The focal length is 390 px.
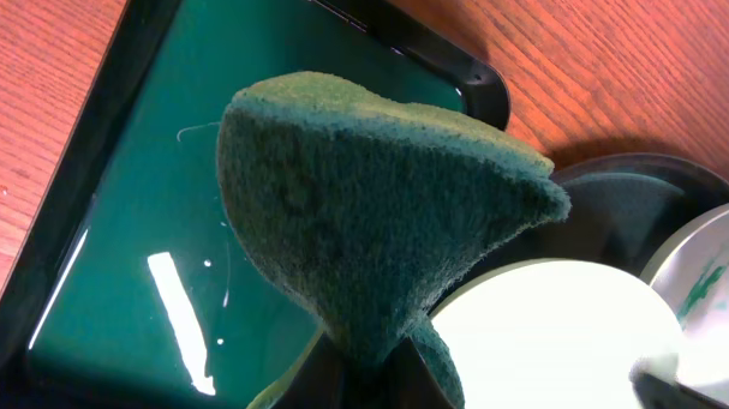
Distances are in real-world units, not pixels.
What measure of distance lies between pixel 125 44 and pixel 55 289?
0.135 metres

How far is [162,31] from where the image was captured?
197 mm

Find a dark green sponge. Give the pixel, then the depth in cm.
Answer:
(362, 193), 7.3 cm

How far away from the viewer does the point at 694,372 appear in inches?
13.02

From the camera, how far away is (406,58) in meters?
0.231

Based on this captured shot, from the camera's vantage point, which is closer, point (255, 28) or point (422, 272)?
point (422, 272)

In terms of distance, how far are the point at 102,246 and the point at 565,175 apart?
28.9 centimetres

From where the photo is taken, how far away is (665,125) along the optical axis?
0.295m

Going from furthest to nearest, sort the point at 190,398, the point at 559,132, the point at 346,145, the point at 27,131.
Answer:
the point at 559,132
the point at 190,398
the point at 27,131
the point at 346,145

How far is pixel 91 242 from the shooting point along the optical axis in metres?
0.208

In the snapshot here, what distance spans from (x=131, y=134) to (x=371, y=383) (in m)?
0.191

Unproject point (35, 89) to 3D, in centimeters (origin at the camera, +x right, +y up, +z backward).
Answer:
(-16.4, 5.7, -19.2)

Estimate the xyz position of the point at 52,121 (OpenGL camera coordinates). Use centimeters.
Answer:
(-15.9, 4.2, -19.6)

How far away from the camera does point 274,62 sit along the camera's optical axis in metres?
0.215

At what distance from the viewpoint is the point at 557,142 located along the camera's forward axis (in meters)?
0.274

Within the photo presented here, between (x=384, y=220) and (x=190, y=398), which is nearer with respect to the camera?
(x=384, y=220)

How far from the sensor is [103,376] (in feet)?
0.730

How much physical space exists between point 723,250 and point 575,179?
143mm

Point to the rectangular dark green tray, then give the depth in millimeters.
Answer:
[120, 239], 211 millimeters
